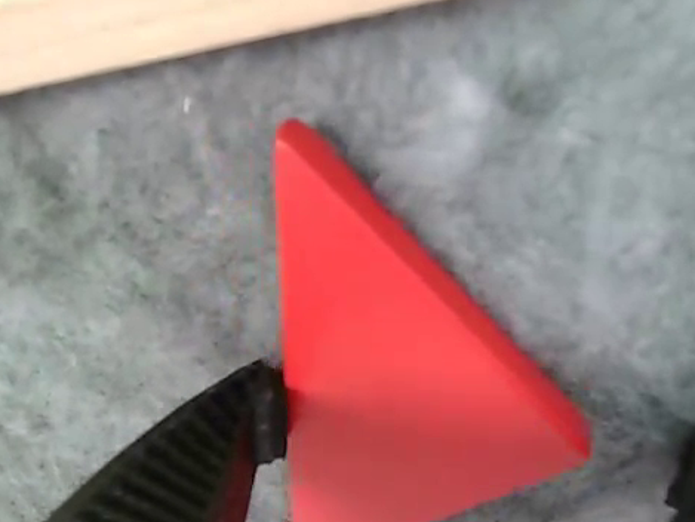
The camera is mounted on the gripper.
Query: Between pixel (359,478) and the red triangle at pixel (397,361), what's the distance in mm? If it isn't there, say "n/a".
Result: ~28 mm
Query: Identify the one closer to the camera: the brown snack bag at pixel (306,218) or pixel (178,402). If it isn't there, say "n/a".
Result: n/a
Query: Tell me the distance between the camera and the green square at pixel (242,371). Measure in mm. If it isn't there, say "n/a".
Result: n/a
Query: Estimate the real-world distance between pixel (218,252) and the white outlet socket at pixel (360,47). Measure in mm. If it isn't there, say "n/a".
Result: n/a
